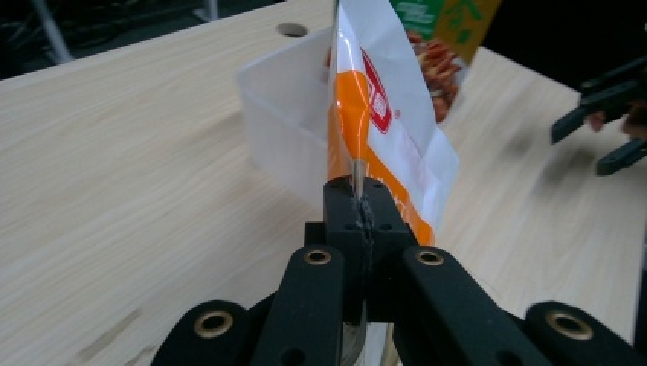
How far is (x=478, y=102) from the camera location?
46.2 cm

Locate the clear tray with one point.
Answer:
(283, 115)

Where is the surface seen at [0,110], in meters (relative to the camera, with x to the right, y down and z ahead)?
(-0.314, -0.071, 0.321)

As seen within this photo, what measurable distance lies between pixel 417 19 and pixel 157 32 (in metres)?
1.792

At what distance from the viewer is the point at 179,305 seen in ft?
0.756

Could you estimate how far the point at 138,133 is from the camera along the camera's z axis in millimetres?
327

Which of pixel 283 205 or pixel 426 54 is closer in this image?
pixel 283 205

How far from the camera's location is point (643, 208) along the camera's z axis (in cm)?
37.3

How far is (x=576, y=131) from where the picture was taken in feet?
1.484

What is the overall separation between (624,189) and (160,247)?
0.504 m

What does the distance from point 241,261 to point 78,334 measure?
0.110m

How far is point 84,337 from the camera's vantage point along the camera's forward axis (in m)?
0.209

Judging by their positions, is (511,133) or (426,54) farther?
(511,133)

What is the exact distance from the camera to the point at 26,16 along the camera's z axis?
1.487 meters

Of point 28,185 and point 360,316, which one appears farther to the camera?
point 28,185

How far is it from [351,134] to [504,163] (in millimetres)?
345

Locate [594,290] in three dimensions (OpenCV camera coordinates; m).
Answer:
(0.240, 0.095, 0.291)

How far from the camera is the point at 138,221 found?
10.46 inches
